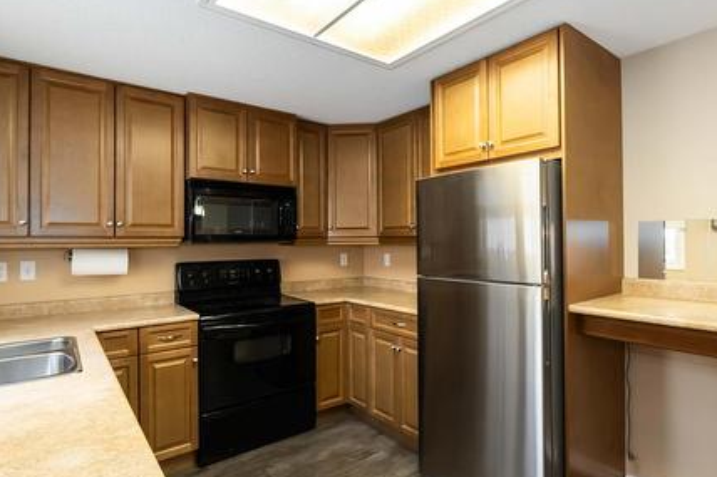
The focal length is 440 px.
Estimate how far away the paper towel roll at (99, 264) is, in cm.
251.0
